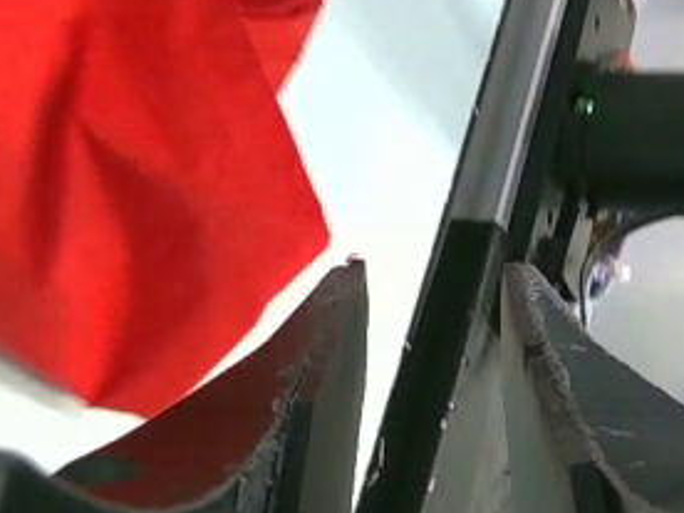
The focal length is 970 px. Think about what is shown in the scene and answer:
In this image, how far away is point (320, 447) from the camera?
9.6cm

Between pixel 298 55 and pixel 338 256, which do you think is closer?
pixel 298 55

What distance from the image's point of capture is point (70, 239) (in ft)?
0.62

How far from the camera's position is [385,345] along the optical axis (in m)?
0.30

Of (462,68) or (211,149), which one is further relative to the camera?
(462,68)

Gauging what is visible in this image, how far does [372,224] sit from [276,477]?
21.3 cm

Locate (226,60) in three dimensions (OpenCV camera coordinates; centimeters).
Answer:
(-2.6, -4.4, 21.9)

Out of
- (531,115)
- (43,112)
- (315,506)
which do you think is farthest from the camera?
(531,115)

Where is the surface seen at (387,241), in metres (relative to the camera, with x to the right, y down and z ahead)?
(0.014, -0.005, 0.298)

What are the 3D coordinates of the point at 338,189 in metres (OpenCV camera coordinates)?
(-0.001, -0.019, 0.270)

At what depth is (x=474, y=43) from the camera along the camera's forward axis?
0.34 meters

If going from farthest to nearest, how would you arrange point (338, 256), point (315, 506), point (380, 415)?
point (380, 415) → point (338, 256) → point (315, 506)

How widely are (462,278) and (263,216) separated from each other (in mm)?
137

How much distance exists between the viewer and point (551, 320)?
4.60 inches

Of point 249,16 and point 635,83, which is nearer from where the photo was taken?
point 249,16

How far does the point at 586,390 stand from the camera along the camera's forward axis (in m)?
0.09

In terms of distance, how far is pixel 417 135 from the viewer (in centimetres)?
30.8

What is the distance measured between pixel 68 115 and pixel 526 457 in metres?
0.12

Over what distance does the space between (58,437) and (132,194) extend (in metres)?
0.05

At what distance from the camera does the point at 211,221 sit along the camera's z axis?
0.22 m

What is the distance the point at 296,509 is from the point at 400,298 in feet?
0.74

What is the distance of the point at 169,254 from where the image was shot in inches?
8.23
